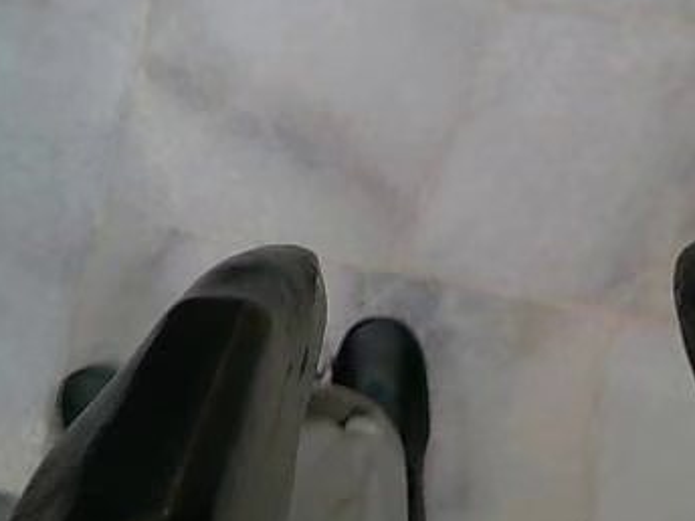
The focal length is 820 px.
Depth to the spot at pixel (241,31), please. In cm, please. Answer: Roughly 66.1 centimeters
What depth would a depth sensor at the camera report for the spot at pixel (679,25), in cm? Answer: Roughly 60.5 centimeters
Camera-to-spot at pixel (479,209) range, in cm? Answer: Roughly 63.4 centimeters
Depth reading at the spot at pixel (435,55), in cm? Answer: Roughly 63.5 centimeters
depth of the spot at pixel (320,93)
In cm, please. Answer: Roughly 65.1 centimeters
